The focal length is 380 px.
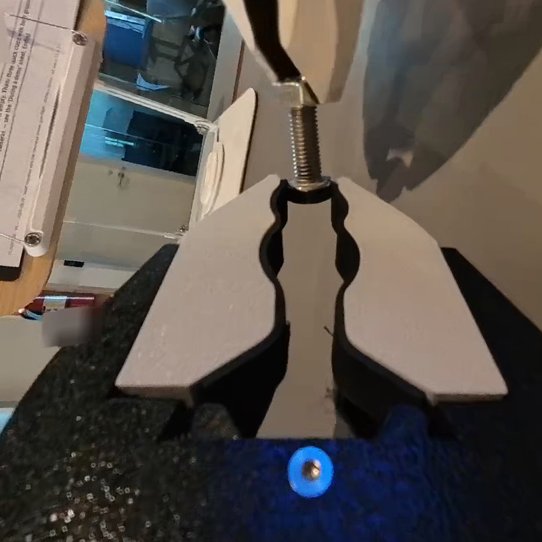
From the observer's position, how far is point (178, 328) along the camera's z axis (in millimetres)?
78

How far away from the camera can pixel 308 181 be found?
0.415 feet

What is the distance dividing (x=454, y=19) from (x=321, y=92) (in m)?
0.07

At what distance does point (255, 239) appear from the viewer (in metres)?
0.10

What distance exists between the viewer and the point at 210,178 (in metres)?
0.42

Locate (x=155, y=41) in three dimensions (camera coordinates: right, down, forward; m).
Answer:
(-1.059, -2.142, 3.262)

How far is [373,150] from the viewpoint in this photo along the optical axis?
15.9 cm

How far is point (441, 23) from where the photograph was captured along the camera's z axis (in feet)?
0.41

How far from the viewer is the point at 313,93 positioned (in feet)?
0.36

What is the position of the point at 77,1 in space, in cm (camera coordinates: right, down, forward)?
(-19.1, -26.8, 35.0)

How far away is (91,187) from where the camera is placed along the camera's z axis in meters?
3.55

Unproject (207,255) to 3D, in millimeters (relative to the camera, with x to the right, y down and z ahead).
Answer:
(-15, -5, 94)

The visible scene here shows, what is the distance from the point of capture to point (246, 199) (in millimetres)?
111
